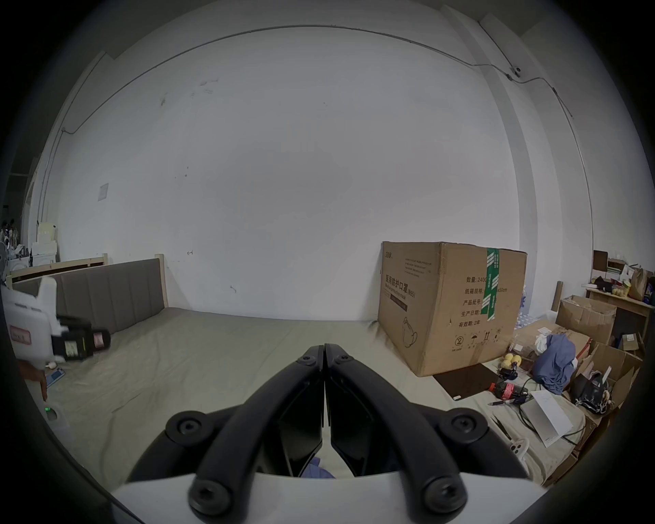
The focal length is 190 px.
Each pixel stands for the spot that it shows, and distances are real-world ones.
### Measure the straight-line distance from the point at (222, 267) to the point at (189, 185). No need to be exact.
25 in

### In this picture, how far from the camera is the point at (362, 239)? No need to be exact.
45 in

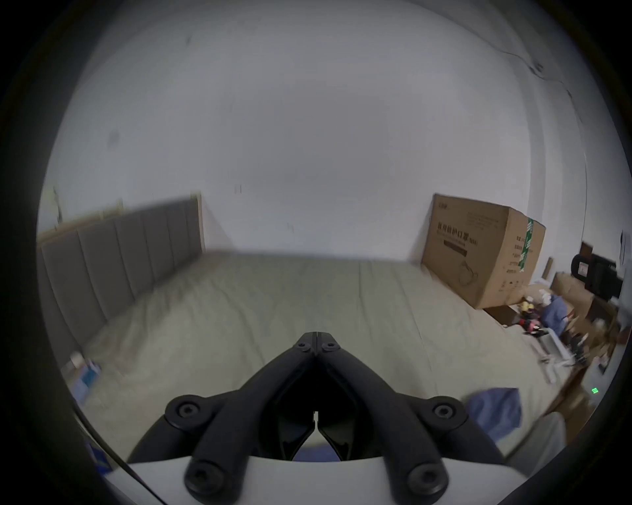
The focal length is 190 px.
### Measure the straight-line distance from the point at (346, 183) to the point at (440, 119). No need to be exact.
34 in

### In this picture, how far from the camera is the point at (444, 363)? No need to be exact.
16 in

